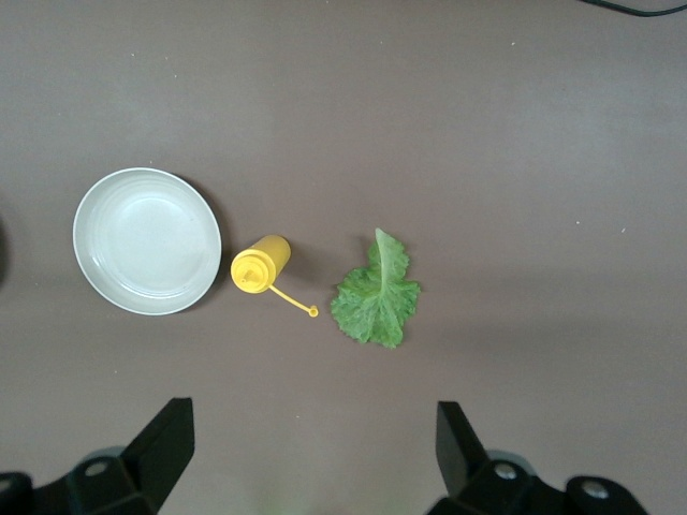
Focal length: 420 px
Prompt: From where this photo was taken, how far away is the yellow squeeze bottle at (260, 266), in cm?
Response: ~42.6 cm.

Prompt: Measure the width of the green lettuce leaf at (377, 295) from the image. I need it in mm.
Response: ~107 mm.

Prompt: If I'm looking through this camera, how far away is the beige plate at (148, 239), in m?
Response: ~0.568 m.

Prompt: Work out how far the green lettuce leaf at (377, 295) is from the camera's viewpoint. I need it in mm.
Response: ~565 mm.

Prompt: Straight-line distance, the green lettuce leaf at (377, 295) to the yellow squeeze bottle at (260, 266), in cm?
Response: ~19.5 cm.

